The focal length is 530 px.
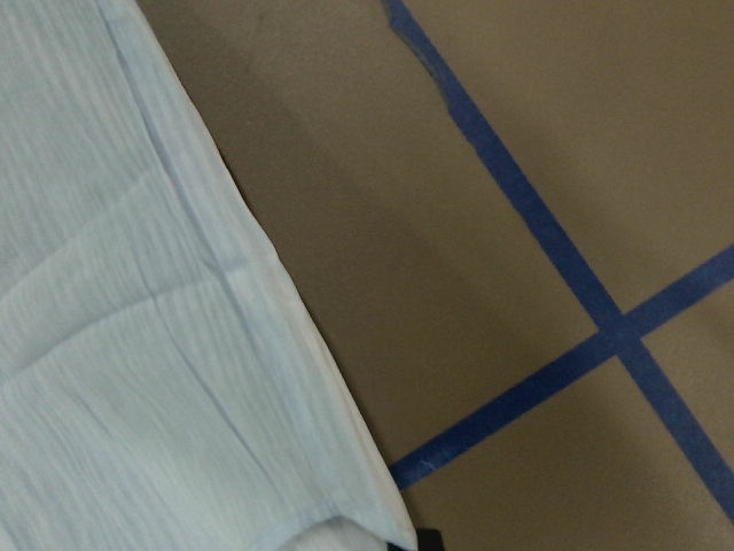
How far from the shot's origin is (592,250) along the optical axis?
188 millimetres

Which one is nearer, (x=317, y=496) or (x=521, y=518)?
(x=521, y=518)

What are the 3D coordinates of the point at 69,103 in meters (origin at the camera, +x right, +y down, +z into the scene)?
(-0.118, -0.067, 0.208)

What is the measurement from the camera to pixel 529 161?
7.59 inches

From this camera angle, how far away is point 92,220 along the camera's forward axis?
205 millimetres

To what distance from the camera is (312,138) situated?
0.661 feet

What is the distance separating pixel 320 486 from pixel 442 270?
97 millimetres

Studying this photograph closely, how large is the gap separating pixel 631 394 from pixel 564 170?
0.082m

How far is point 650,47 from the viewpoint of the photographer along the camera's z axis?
191 millimetres

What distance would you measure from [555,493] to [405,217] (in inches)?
4.35

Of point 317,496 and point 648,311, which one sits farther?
point 317,496

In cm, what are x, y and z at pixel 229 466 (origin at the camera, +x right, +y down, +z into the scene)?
(-5.6, 7.8, 21.4)

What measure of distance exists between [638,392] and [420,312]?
8.0cm

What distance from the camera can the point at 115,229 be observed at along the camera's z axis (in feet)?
0.668

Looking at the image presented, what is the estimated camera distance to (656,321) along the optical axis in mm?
185

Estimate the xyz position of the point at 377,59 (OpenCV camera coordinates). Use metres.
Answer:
(0.004, -0.081, 0.201)

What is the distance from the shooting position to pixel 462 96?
19.7 centimetres

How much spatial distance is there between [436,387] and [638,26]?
0.150 meters

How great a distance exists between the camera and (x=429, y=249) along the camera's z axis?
19.4cm

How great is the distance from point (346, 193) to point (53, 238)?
0.115 metres

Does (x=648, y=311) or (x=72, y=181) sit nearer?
(x=648, y=311)
